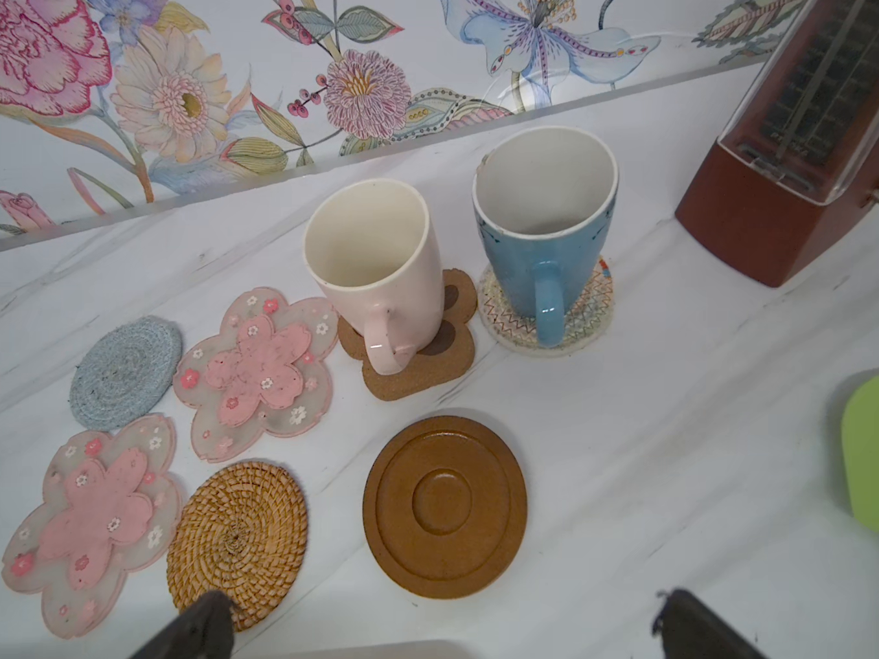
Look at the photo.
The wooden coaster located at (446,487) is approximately 10.8 cm in width.
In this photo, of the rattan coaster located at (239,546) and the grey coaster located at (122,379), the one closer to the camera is the rattan coaster.
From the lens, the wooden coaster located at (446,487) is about 29.2 cm away.
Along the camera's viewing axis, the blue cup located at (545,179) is 28.2 cm out.
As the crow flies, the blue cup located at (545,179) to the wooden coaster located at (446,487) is 19.9 cm.
